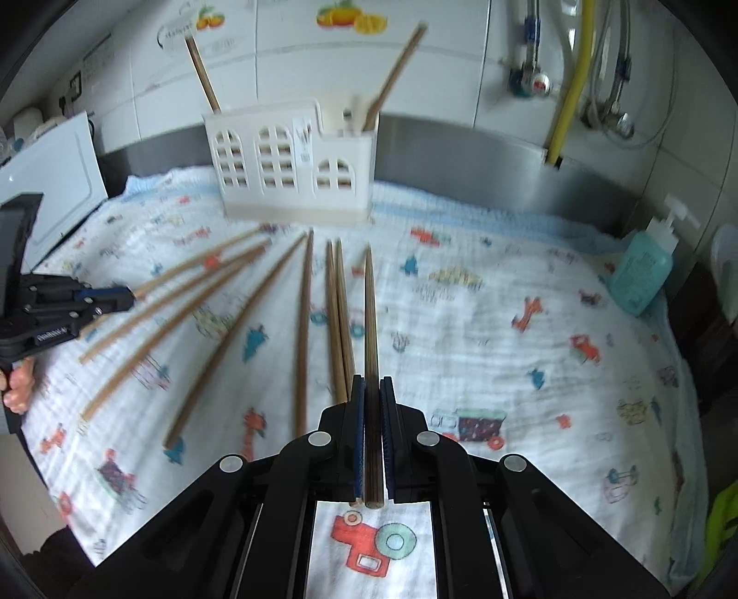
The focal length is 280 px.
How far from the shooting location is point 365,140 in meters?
0.234

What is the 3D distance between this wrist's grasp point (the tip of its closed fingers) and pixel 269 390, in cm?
7.9

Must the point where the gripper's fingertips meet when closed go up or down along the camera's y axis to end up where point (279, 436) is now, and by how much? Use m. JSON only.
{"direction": "down", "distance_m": 0.036}

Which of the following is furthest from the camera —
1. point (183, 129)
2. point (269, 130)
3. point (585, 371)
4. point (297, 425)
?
point (183, 129)

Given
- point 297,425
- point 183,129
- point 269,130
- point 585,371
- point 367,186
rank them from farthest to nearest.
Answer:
point 183,129 → point 367,186 → point 269,130 → point 585,371 → point 297,425

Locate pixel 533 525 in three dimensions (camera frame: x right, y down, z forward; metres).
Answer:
(0.036, 0.047, 0.041)

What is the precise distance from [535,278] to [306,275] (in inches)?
9.16

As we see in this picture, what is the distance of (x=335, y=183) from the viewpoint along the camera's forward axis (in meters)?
0.270

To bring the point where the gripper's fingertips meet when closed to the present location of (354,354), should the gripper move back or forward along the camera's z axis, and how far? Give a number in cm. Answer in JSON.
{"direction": "forward", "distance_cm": 6.7}

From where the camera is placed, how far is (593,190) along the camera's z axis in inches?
11.78

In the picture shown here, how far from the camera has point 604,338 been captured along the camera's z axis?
21.2 cm

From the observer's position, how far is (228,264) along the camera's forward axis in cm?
25.5

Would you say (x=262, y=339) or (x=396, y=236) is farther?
(x=396, y=236)

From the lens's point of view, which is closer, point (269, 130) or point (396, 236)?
point (269, 130)

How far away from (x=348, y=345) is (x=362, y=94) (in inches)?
13.79

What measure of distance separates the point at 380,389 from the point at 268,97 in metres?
0.454

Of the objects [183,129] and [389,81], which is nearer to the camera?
[389,81]

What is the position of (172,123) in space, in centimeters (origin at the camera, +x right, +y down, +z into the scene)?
(-38.1, -37.0, 35.8)

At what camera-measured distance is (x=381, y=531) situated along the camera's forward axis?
0.117 m

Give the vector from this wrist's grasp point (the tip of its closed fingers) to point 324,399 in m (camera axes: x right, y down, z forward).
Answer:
(-0.028, 0.018, 0.042)

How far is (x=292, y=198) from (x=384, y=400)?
25.8 cm

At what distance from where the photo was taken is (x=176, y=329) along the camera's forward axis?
0.199m

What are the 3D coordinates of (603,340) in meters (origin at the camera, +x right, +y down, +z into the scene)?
(0.234, 0.027, 0.210)

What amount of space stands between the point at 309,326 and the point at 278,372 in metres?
0.045

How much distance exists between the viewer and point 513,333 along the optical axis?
21.2 centimetres

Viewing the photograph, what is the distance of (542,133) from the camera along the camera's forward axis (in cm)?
28.8

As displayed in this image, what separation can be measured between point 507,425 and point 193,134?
23.48 inches
